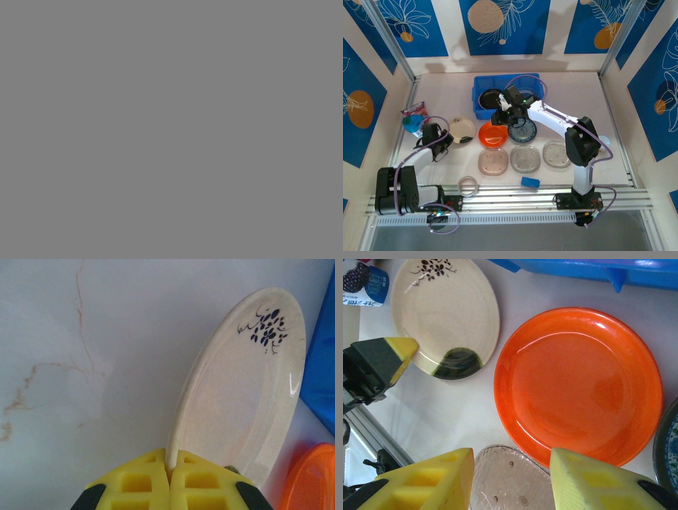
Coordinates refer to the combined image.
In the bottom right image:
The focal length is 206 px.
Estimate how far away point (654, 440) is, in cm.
15.1
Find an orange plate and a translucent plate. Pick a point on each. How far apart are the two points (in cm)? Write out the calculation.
Orange plate: pixel (578, 385), depth ~ 18.4 cm
Translucent plate: pixel (506, 481), depth ~ 25.0 cm
Gap across the image ~ 13.5 cm
Depth gap = 25.0 - 18.4 = 6.6 cm
Straight-line distance = sqrt(gap across the image**2 + depth gap**2) = sqrt(13.5**2 + 6.6**2) = 15.0 cm
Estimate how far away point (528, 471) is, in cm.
22.8
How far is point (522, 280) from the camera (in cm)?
21.1
